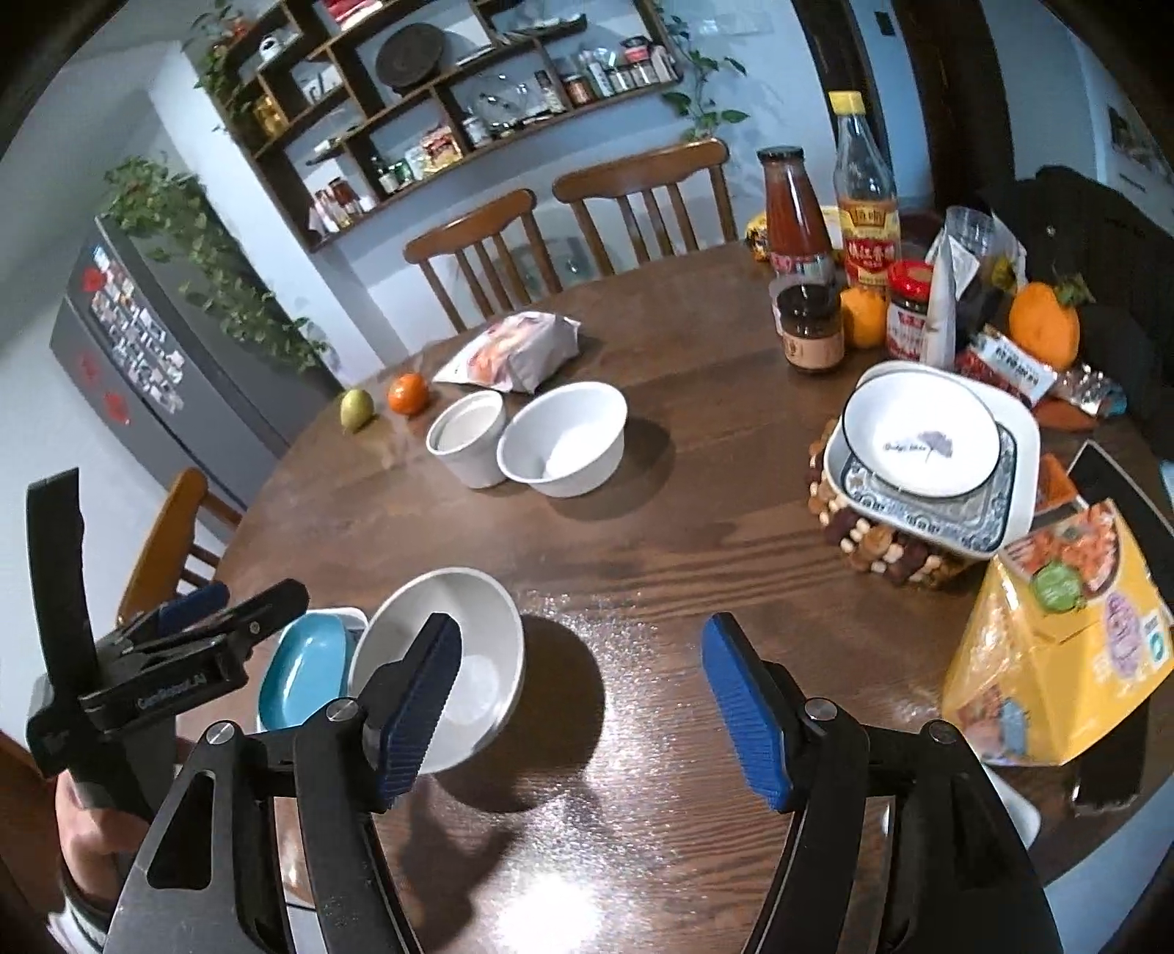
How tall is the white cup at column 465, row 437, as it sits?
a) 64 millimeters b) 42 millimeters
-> a
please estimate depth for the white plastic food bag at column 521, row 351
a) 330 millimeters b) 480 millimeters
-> b
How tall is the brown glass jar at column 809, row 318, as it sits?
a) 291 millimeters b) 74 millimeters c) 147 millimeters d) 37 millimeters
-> b
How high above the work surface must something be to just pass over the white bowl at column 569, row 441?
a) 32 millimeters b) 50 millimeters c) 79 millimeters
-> b
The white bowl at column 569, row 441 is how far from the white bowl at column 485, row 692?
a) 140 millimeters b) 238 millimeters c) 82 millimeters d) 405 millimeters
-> b
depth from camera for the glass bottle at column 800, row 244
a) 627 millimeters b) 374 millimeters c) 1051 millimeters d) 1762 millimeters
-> b
